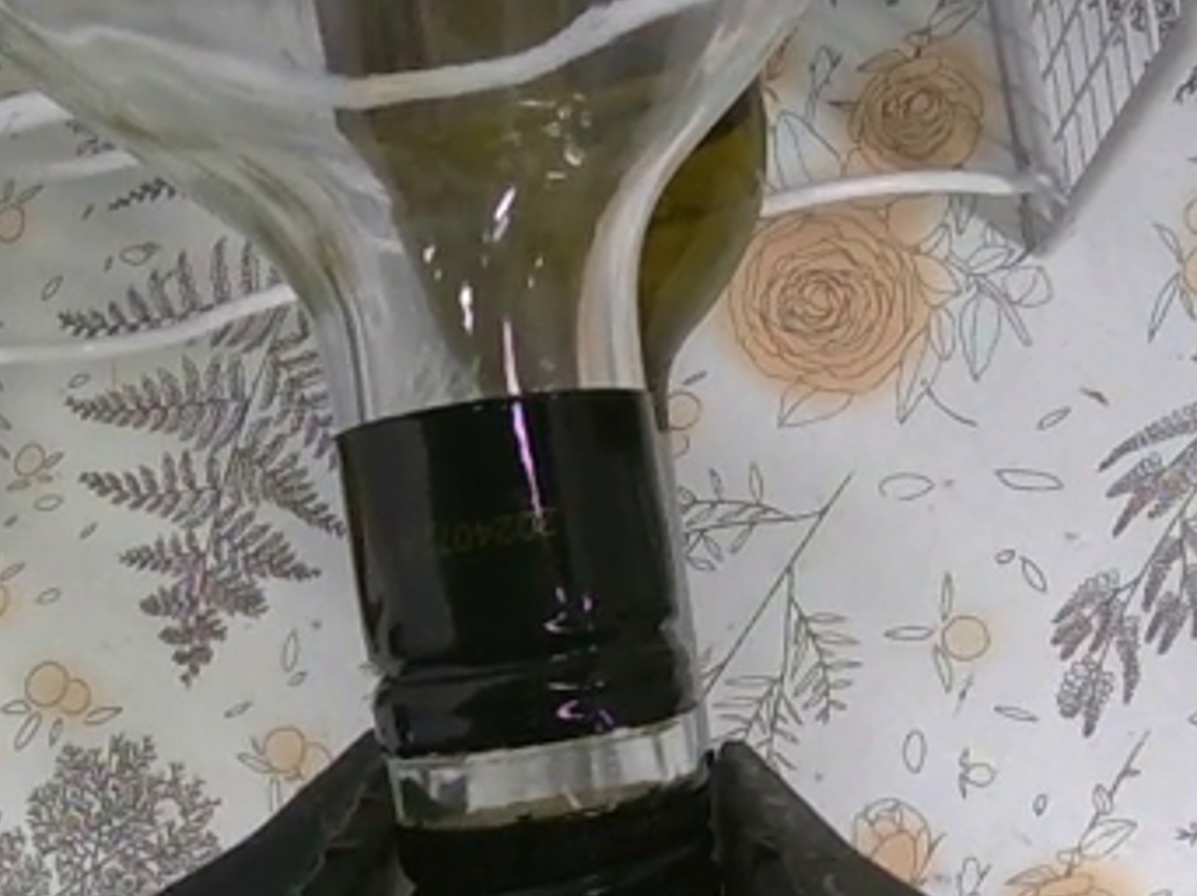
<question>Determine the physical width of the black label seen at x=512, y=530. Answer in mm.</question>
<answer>It measures about 27 mm.</answer>
